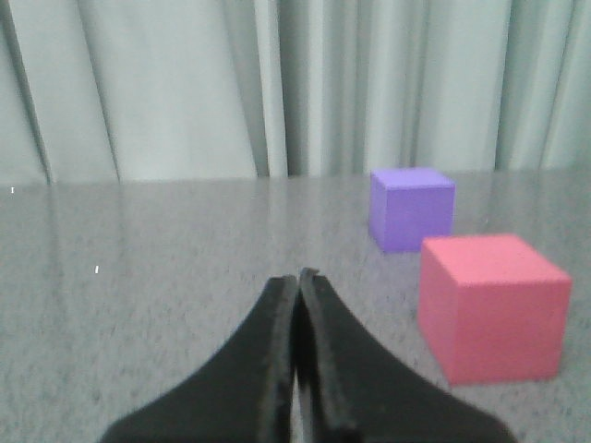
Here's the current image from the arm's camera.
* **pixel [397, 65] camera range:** 62.6 cm
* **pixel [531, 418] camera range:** 22.3 cm
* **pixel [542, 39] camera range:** 62.2 cm
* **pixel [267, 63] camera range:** 60.4 cm
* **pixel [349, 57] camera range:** 63.8 cm
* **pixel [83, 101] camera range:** 60.9 cm
